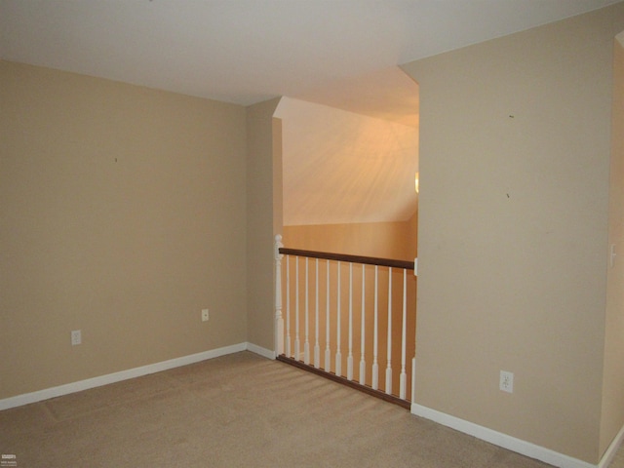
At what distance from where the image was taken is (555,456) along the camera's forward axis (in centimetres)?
215

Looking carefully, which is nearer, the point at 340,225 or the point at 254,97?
the point at 254,97

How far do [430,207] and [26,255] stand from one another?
8.38 feet

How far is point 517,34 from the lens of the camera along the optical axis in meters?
2.21

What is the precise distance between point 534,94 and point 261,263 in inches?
96.8

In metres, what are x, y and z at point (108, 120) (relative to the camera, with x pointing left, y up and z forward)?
(1.44, 0.81, 3.08)

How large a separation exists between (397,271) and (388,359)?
2.44 metres

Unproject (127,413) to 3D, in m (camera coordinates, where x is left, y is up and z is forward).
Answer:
(1.15, -1.12, 2.70)

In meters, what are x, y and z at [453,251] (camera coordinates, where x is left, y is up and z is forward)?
(-0.83, -0.10, 2.53)

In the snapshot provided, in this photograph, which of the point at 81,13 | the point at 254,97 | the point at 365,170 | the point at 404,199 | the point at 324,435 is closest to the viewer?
the point at 81,13

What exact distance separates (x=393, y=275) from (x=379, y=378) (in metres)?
1.38

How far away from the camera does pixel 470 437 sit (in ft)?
7.99

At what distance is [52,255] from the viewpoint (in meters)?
2.87

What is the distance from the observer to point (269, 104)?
3619 millimetres

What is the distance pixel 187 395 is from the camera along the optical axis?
297cm

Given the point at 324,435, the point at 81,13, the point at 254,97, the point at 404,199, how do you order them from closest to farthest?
1. the point at 81,13
2. the point at 324,435
3. the point at 254,97
4. the point at 404,199

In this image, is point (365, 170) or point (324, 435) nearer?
point (324, 435)

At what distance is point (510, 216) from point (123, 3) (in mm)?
2125

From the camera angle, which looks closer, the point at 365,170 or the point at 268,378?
the point at 268,378

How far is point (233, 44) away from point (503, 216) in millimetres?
1736

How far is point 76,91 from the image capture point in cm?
293

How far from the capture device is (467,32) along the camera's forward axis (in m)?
2.22

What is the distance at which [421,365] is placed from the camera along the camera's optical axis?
2.69 metres
